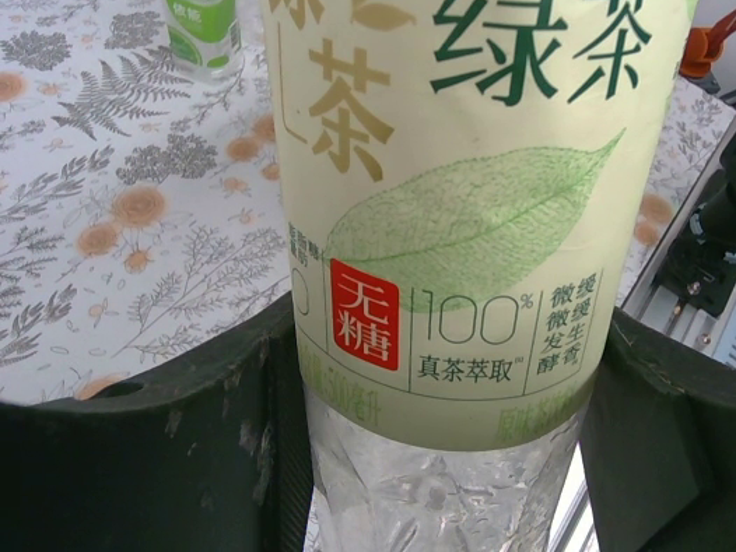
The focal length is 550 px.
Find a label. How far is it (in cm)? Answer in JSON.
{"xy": [203, 28], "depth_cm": 50.9}
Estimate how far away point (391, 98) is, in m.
0.062
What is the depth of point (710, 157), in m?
0.667
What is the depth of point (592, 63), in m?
0.062
